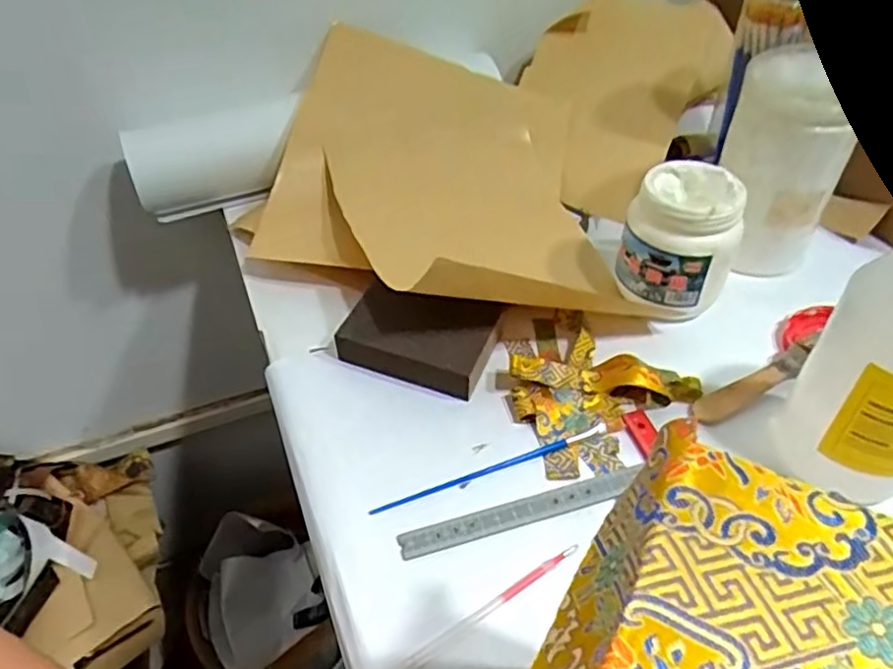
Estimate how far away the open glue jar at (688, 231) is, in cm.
47.1
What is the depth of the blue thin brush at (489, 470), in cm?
39.9
